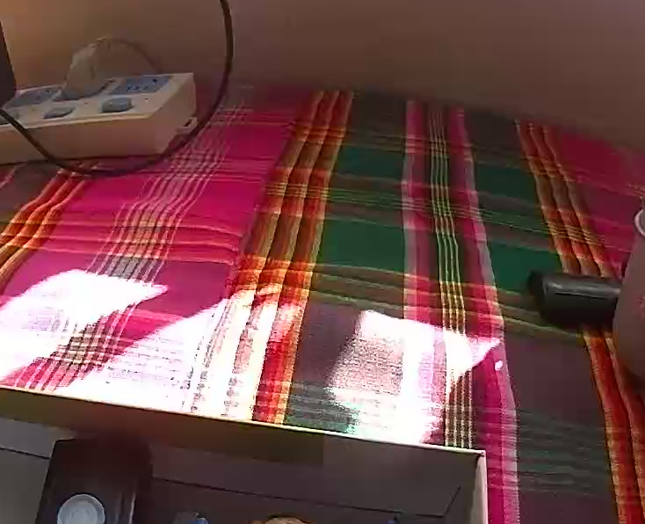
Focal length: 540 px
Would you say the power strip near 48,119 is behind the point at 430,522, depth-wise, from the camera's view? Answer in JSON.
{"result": true}
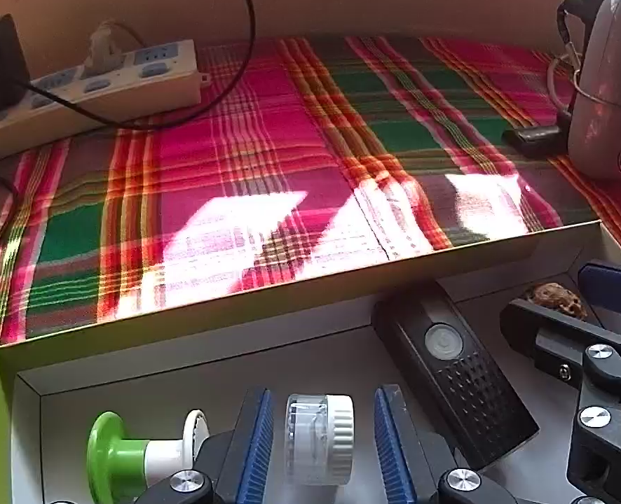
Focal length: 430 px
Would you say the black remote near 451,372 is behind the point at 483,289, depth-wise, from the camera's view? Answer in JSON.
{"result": false}
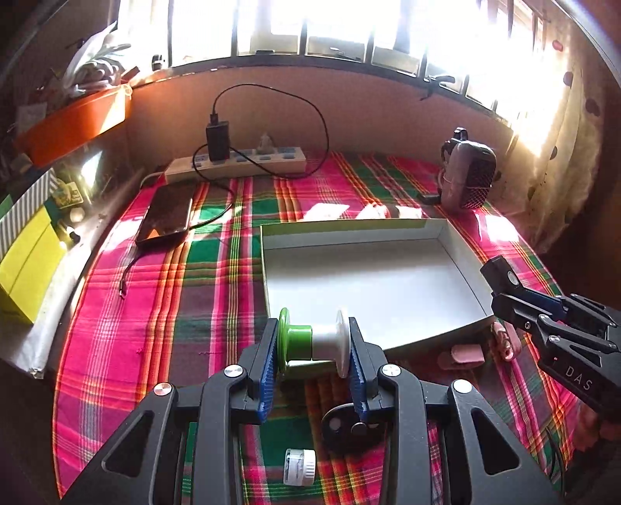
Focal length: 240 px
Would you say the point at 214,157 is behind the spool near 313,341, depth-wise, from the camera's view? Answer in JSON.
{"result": true}
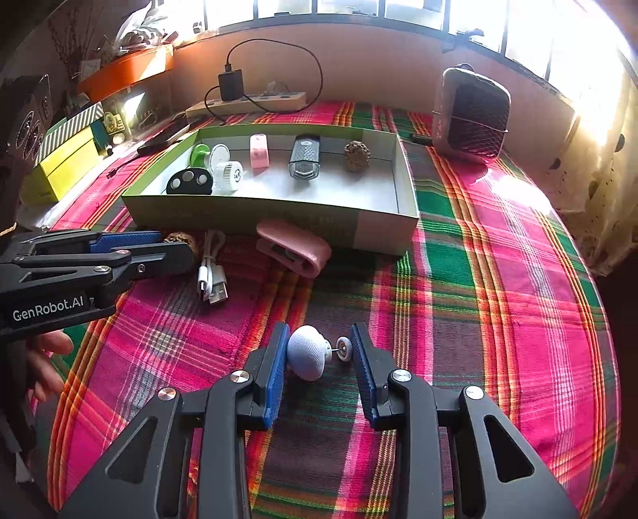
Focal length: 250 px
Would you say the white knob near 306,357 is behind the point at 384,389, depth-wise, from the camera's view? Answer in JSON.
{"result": true}
